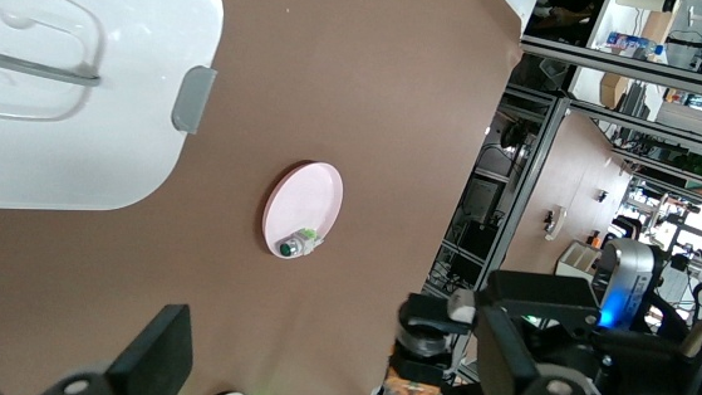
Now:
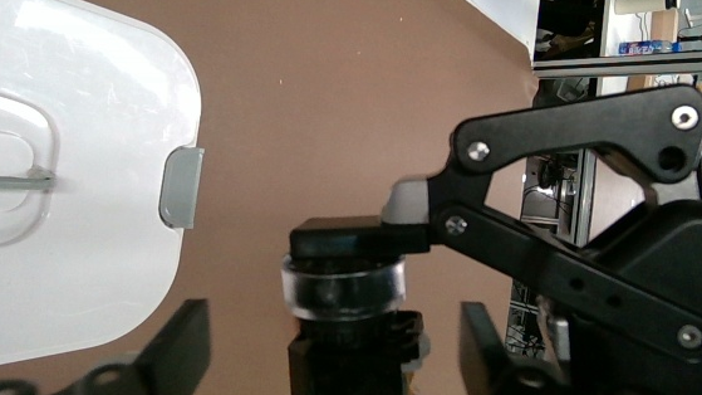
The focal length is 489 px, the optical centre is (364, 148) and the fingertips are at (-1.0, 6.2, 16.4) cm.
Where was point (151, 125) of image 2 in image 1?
[178, 44]
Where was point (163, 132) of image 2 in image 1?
[187, 51]
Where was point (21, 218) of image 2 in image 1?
[67, 101]
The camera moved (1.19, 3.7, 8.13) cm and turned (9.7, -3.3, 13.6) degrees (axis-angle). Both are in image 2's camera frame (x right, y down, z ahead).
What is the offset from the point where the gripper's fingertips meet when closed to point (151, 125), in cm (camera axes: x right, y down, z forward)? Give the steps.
In image 1: (178, 44)
Lens distortion: small
Without the rotation = (178, 44) rotated by (-9.7, 3.3, -13.6) degrees = (203, 170)
Parallax in x = 203 - 151 = 52 px
Pixels from centre = 203 - 364 = -161 px
Depth = (focal length × move right - pixels from centre × move ahead) / parallax = (489 × 1.19 - (-161) × 8.13) / 52 = (581.91 - (-1308.93)) / 52 = 1890.84 / 52 = 36.4 cm
Right of the camera = (x - centre x) × depth / focal length = (151 - 364) × 36.4 / 489 = -15.9 cm
Down from the camera = (y - centre y) × depth / focal length = (125 - 148) × 36.4 / 489 = -1.7 cm
From the fingertips = (right, down, depth) - fingertips = (-15.9, -1.7, 36.4) - (-1.0, 6.2, 16.4) = (-14.9, -7.9, 20.0) cm
Would closing now pinch that exact spot? no
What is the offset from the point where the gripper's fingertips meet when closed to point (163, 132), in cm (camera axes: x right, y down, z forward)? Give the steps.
In image 1: (187, 51)
Lens distortion: small
Without the rotation = (187, 51) rotated by (-9.7, 3.3, -13.6) degrees = (212, 175)
Parallax in x = 212 - 163 = 49 px
Pixels from centre = 212 - 364 = -152 px
Depth = (focal length × move right - pixels from centre × move ahead) / parallax = (489 × 1.19 - (-152) × 8.13) / 49 = (581.91 - (-1235.76)) / 49 = 1817.67 / 49 = 37.1 cm
Right of the camera = (x - centre x) × depth / focal length = (163 - 364) × 37.1 / 489 = -15.2 cm
Down from the camera = (y - centre y) × depth / focal length = (132 - 148) × 37.1 / 489 = -1.2 cm
From the fingertips = (right, down, depth) - fingertips = (-15.2, -1.2, 37.1) - (-1.0, 6.2, 16.4) = (-14.2, -7.4, 20.7) cm
Would closing now pinch that exact spot? no
